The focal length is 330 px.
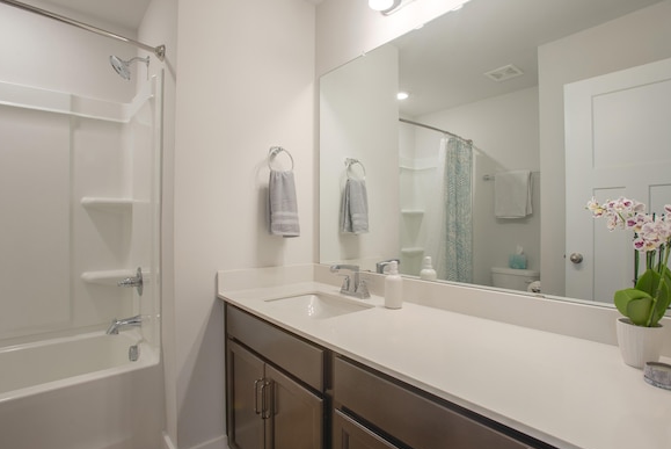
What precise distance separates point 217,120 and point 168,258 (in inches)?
28.6

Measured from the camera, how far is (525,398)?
66 cm

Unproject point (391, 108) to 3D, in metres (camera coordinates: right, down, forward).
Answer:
(0.28, -0.59, 1.64)

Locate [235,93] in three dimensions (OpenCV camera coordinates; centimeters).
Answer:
(-52, -69, 171)

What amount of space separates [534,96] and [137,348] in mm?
2190

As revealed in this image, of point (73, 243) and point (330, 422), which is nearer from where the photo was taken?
point (330, 422)

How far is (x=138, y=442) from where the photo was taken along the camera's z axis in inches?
64.1

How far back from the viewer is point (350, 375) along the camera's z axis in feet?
3.06

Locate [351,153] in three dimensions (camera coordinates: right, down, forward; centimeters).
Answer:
(10, -41, 189)

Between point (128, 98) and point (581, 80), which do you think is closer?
point (581, 80)

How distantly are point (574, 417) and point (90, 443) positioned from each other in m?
1.90

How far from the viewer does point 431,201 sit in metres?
1.49

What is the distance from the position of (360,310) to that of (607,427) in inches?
38.6

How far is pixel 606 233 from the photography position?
0.99 metres

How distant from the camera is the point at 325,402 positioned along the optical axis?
102 cm

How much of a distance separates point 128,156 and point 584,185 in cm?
264

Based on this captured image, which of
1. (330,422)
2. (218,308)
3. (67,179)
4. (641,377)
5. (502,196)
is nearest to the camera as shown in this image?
(641,377)

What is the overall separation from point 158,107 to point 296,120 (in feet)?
2.42

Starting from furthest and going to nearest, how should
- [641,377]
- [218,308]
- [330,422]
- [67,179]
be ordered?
[67,179], [218,308], [330,422], [641,377]

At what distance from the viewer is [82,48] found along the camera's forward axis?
2.22 m

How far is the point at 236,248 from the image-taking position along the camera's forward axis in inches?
67.7

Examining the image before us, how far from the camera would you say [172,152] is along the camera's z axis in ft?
5.09

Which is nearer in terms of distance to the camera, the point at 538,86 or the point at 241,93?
the point at 538,86
